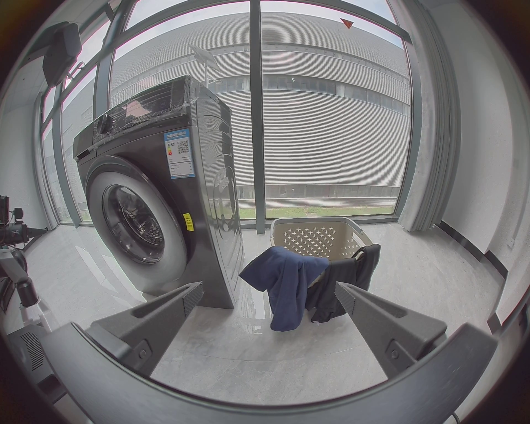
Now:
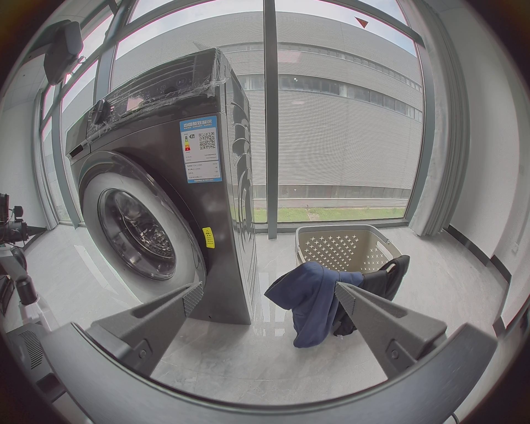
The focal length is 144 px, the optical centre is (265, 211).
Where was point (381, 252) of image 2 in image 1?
[356, 242]
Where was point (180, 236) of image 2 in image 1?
[166, 220]
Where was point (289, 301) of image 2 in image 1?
[261, 283]
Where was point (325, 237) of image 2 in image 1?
[302, 228]
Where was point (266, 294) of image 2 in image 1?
[241, 275]
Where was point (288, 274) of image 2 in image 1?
[259, 257]
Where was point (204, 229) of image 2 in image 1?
[185, 215]
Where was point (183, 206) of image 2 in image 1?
[168, 196]
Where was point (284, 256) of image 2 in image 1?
hidden
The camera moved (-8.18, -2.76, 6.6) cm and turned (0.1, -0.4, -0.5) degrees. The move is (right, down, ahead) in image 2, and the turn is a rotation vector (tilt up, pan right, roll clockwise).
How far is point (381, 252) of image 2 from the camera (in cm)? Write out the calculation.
Same point in image 1: (356, 242)
Lens distortion: too large to triangulate
Estimated depth ≈ 48.1 cm
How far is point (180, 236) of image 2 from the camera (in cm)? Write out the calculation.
Same point in image 1: (166, 220)
Lens distortion: too large to triangulate
Estimated depth ≈ 25.0 cm
